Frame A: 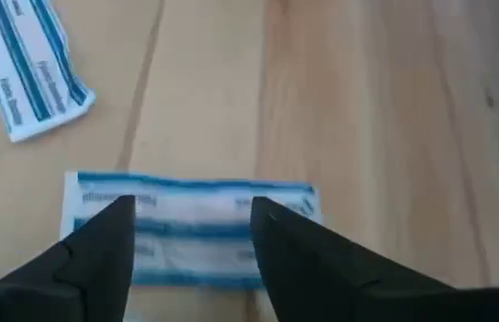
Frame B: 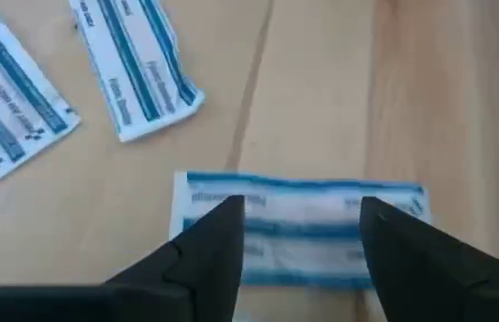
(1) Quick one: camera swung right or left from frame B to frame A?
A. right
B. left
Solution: A.
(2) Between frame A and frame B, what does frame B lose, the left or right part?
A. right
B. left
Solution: A.
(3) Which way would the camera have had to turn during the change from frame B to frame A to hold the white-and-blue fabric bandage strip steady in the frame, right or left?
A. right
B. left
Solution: B.
